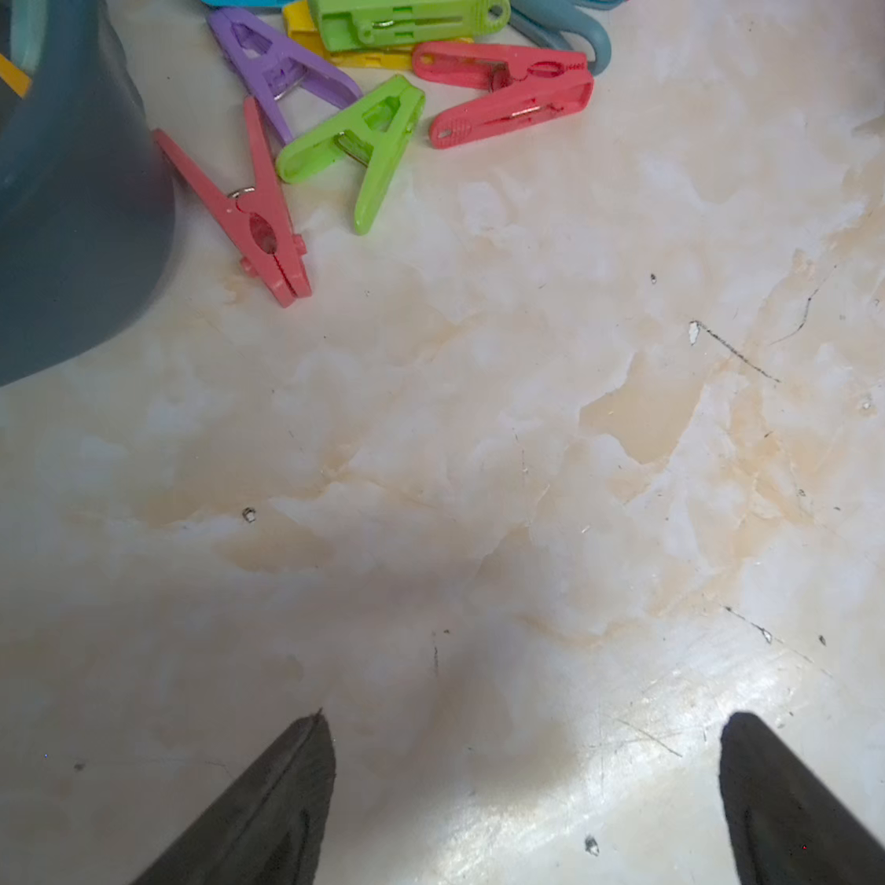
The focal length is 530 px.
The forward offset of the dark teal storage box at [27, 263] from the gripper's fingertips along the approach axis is 3.9 centimeters.
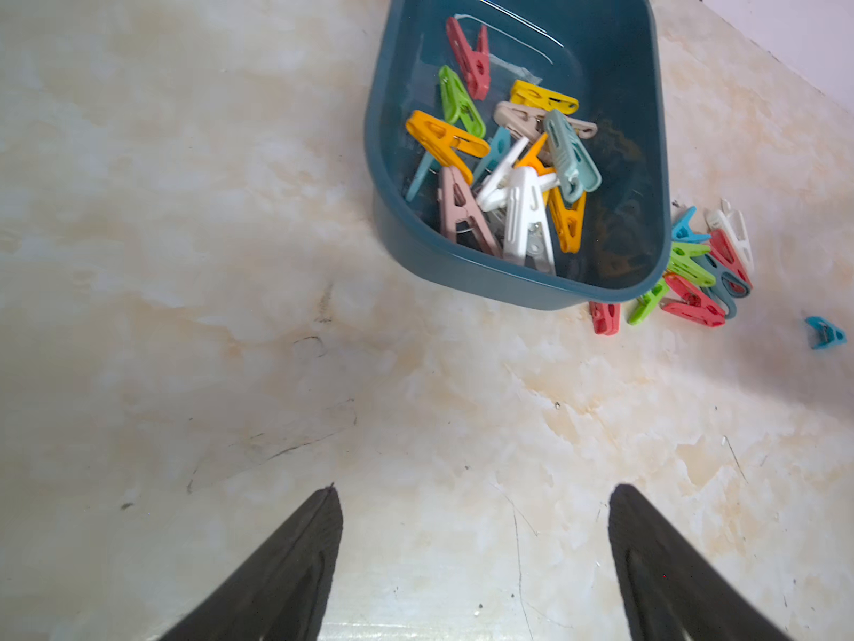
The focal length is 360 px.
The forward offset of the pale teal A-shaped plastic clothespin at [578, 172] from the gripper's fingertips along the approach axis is 18.3 centimeters.
